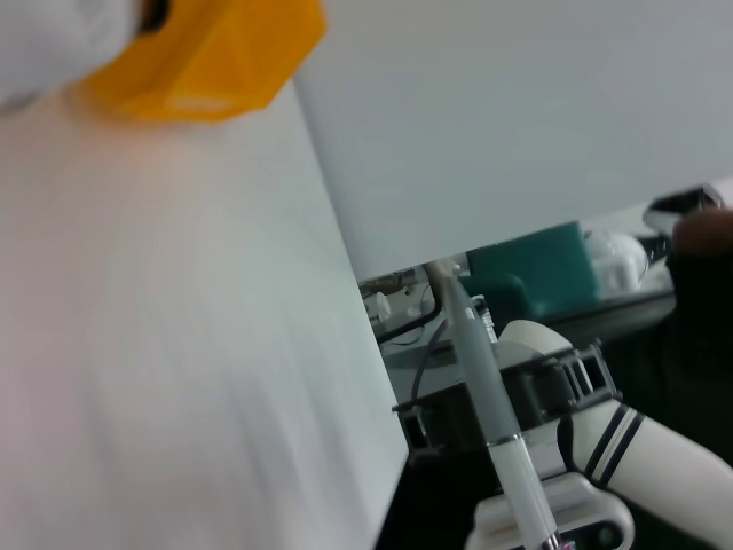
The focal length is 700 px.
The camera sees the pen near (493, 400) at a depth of 0.398 metres.
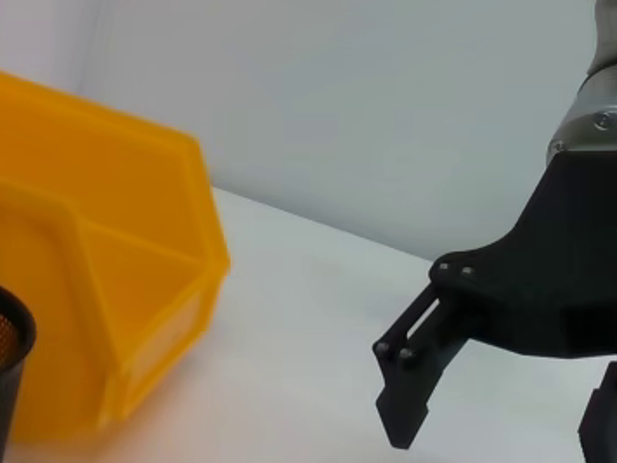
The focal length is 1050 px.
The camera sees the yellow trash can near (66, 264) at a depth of 0.423 metres.
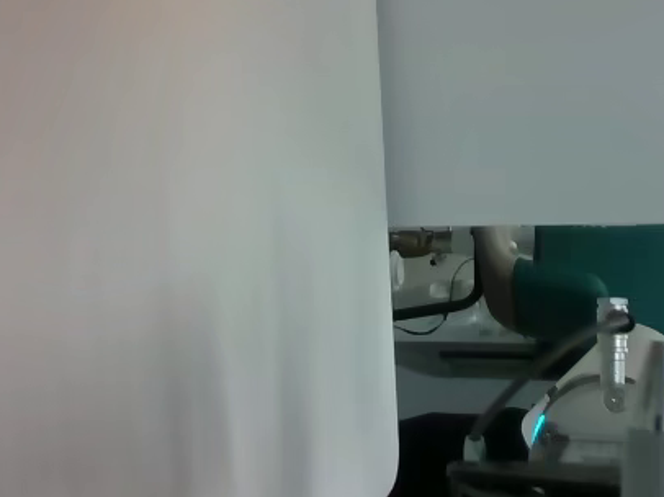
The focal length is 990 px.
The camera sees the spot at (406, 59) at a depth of 0.782 metres.
